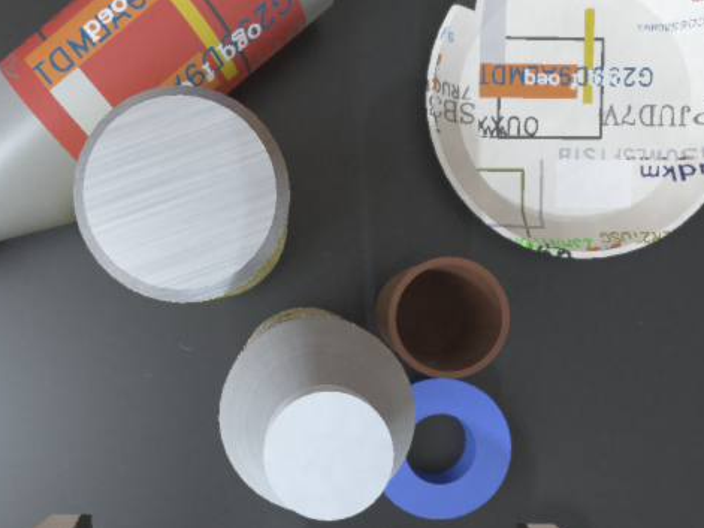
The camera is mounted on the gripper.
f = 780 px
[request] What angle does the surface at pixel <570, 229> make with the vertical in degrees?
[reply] Approximately 48°.
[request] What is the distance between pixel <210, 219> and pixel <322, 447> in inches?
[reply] Approximately 3.5 in.
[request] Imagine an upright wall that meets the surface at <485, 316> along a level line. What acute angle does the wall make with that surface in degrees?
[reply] Approximately 2°.
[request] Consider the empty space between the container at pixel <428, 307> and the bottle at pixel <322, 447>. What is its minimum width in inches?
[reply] Approximately 0.3 in.
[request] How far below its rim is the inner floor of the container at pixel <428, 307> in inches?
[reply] Approximately 2.2 in.
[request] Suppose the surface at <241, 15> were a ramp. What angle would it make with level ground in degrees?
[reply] Approximately 39°.
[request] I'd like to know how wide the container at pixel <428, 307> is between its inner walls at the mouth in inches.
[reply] Approximately 1.6 in.
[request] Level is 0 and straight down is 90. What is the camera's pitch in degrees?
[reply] Approximately 85°.
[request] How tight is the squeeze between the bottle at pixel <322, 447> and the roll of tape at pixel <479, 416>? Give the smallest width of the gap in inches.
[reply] Approximately 0.3 in.
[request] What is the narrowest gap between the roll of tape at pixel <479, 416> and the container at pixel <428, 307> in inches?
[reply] Approximately 0.3 in.
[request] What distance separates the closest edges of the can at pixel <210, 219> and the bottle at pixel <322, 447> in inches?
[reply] Approximately 0.6 in.
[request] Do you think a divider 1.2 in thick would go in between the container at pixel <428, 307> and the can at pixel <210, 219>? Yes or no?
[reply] Yes.
